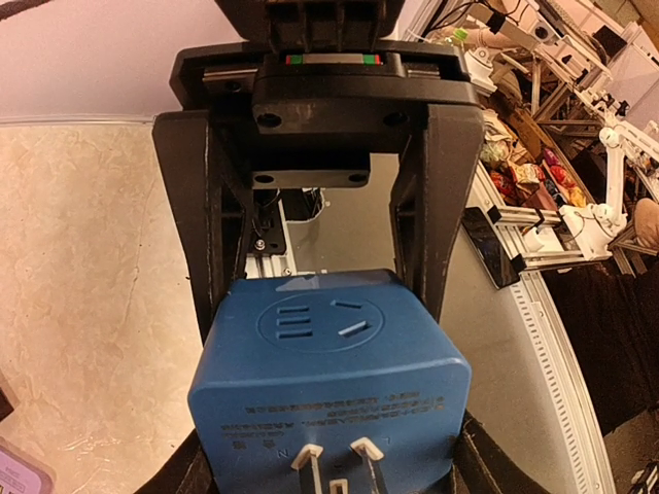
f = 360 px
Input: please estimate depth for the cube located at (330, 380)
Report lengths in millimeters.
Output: Somewhere near 64 millimeters.
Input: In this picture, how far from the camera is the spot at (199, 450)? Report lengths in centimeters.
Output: 6.6 centimeters.
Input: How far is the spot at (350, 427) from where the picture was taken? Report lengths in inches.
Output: The spot at (350, 427) sits about 2.6 inches away.
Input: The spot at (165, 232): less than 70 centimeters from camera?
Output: yes
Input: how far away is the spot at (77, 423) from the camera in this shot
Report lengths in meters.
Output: That's 0.254 meters.
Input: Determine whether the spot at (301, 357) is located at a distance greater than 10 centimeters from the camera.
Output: no
